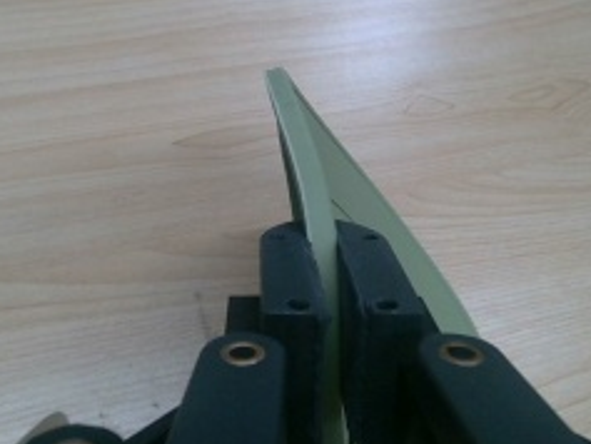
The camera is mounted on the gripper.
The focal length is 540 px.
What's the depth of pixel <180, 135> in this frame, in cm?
26.3 centimeters
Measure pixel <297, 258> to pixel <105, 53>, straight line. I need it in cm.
23.7 centimeters
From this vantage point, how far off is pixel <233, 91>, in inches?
11.3 inches
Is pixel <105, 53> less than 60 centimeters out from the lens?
yes
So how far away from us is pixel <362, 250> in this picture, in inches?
3.8 inches
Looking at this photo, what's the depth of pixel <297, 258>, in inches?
3.7 inches
